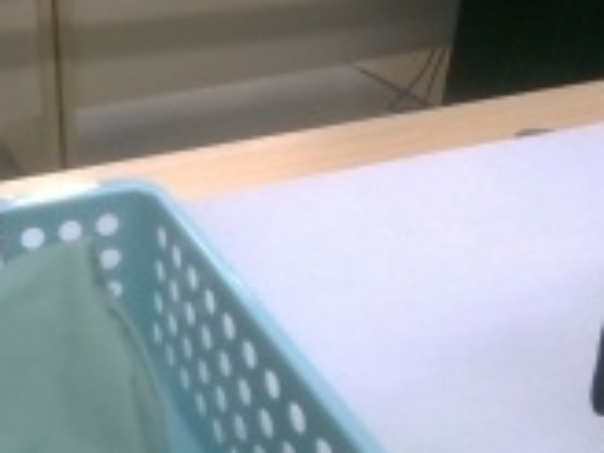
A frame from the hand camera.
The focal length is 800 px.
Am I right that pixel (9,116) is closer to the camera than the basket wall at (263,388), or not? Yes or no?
No.
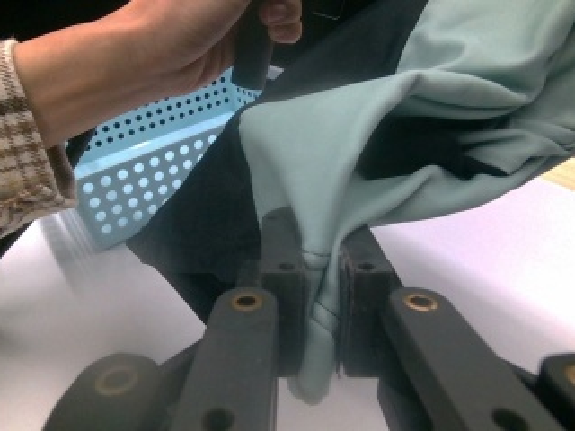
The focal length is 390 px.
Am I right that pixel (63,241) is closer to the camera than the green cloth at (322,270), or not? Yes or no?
No.
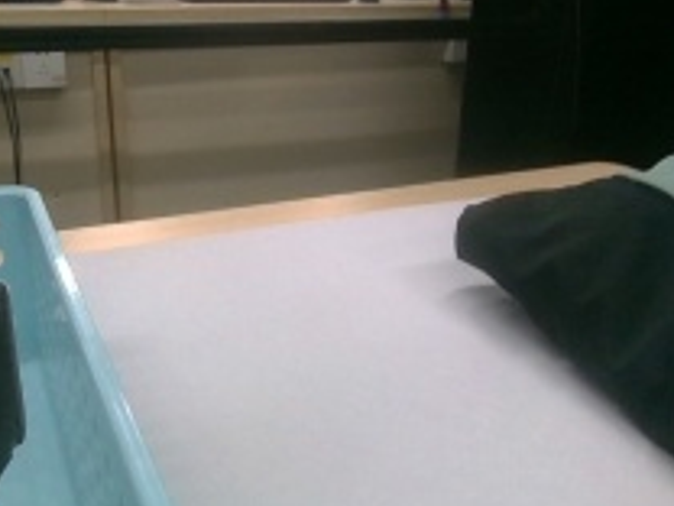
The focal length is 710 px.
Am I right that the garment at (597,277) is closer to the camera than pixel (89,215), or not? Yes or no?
Yes.
